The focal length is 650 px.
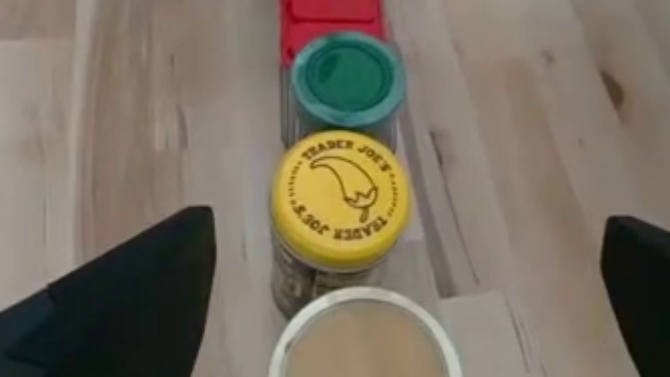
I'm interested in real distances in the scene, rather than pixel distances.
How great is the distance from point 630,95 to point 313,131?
23.6cm

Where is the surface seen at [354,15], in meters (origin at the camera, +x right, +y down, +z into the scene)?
(0.009, -0.080, 0.291)

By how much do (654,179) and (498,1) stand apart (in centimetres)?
14.6

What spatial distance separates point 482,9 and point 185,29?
0.611 ft

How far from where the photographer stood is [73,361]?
6.4cm

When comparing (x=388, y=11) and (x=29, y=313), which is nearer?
(x=29, y=313)

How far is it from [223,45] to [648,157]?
0.255m

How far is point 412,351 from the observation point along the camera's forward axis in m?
0.203

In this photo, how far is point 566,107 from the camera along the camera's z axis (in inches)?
14.85

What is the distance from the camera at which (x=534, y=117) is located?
1.223ft

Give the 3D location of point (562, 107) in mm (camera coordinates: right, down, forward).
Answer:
(135, -48, 377)

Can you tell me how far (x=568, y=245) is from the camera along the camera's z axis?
0.340m

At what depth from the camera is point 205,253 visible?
0.101m

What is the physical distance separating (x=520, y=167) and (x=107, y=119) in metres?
0.228

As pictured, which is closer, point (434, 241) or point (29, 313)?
point (29, 313)

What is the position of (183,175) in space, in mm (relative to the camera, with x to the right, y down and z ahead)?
(-79, -7, 341)

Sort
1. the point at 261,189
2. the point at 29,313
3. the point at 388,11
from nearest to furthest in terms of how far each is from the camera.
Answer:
the point at 29,313
the point at 261,189
the point at 388,11

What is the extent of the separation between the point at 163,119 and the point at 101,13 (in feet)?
0.280

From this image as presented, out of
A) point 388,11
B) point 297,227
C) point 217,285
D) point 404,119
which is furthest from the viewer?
point 388,11

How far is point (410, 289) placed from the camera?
0.324 meters

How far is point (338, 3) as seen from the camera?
0.962 ft

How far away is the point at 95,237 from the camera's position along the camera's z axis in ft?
1.064

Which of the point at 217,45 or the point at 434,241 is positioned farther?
the point at 217,45
